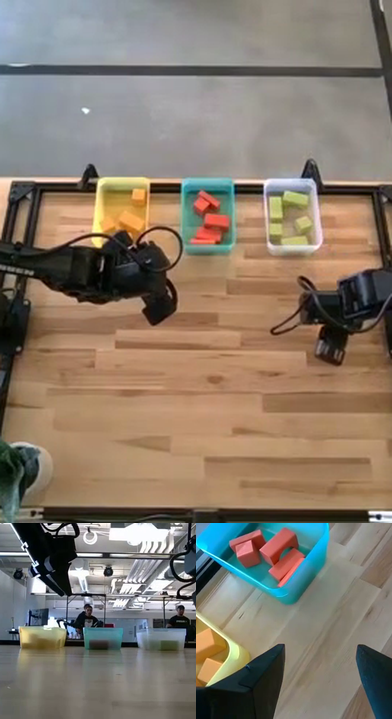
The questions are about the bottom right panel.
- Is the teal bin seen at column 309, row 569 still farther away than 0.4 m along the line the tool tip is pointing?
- No.
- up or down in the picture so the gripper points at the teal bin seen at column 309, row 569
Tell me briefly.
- Shift up, then it points at the teal bin seen at column 309, row 569.
